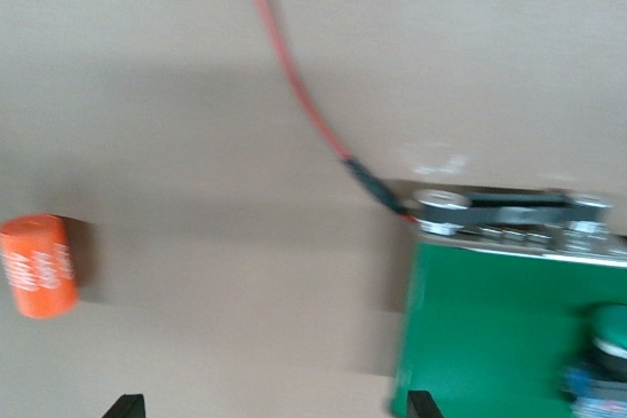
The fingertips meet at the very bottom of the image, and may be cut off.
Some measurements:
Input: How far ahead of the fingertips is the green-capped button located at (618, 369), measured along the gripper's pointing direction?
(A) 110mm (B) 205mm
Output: A
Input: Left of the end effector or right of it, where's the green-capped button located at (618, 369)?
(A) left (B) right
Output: B
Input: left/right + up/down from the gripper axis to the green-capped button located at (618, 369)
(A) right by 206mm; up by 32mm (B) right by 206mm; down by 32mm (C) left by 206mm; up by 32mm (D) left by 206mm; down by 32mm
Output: B
